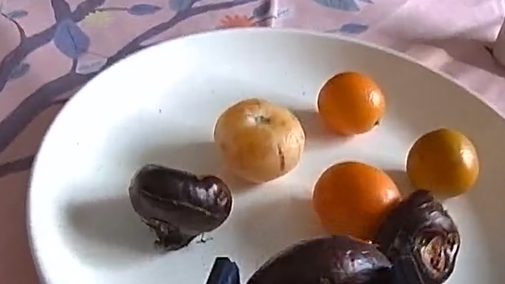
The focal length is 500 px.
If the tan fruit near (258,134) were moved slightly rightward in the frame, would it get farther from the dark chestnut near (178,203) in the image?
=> Yes.
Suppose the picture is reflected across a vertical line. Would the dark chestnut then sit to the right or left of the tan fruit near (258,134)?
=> Right.
